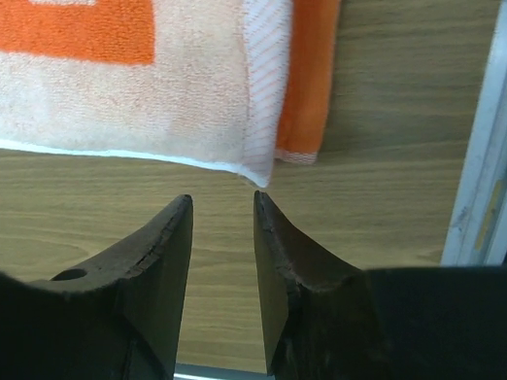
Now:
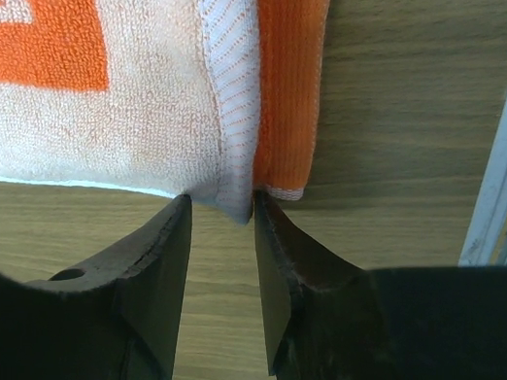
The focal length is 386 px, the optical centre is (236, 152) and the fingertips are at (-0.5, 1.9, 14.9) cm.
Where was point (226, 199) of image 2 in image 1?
[250, 163]
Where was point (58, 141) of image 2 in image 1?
[106, 110]
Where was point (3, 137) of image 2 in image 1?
[55, 108]
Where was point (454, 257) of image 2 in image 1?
[445, 218]
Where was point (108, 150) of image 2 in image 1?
[150, 117]
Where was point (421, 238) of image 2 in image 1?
[417, 201]
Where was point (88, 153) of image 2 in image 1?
[132, 120]
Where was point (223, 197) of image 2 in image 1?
[247, 162]
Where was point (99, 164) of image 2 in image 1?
[140, 131]
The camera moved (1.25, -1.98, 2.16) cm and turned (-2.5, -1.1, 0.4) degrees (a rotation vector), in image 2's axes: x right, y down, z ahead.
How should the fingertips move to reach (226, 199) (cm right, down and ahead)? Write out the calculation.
In image 1: (250, 163)
Lens distortion: small
With the camera's turn undone = (250, 163) rotated by (2.5, 1.1, -0.4) degrees = (257, 146)
Shift in y = 146 - 199 = -53 px
Pixels from centre = 146 - 152 = -6 px
Depth = (focal length × move down - pixels from centre × move ahead) / shift = (386 × (-1.98) - (-6) × 2.16) / (-53) = (-764.28 - (-12.96)) / (-53) = -751.32 / (-53) = 14.2 cm
Right of the camera = (x - centre x) × depth / focal length = (226 - 236) × 14.2 / 386 = -0.4 cm
Down from the camera = (y - centre y) × depth / focal length = (199 - 152) × 14.2 / 386 = 1.7 cm
Offset = (right, down, depth) - fingertips = (-0.4, 1.7, 14.2) - (-0.5, 1.9, 14.9) = (0.1, -0.2, -0.7) cm
Is that point where the fingertips would close? yes
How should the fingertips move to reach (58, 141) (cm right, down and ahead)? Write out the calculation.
In image 1: (106, 110)
Lens distortion: small
With the camera's turn undone = (106, 110) rotated by (2.5, 1.1, -0.4) degrees = (113, 94)
Shift in x = 113 - 58 = 55 px
Pixels from centre = 113 - 236 = -123 px
Depth = (focal length × move right - pixels from centre × move ahead) / shift = (386 × 1.25 - (-123) × 2.16) / 55 = (482.5 - (-265.68)) / 55 = 748.18 / 55 = 13.6 cm
Right of the camera = (x - centre x) × depth / focal length = (58 - 236) × 13.6 / 386 = -6.3 cm
Down from the camera = (y - centre y) × depth / focal length = (141 - 152) × 13.6 / 386 = -0.4 cm
Offset = (right, down, depth) - fingertips = (-6.3, -0.4, 13.6) - (-0.5, 1.9, 14.9) = (-5.8, -2.3, -1.3) cm
Is that point where the fingertips would close? no
